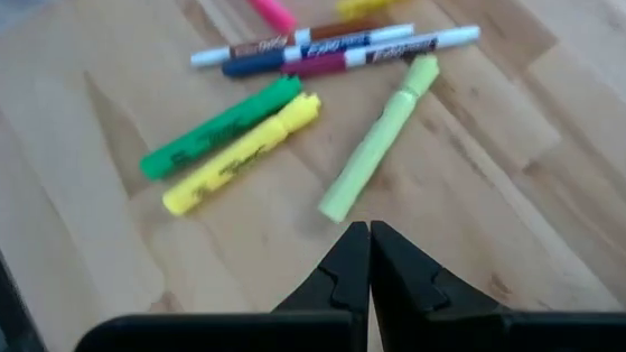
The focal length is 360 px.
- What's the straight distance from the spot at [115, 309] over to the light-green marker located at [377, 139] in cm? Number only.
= 21.1
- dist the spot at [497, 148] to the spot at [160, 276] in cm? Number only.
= 23.9
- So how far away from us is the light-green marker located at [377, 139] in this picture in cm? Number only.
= 22.5
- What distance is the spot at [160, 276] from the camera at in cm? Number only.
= 25.3
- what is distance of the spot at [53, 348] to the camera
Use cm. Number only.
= 26.0
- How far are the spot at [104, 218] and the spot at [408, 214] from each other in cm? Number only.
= 21.4
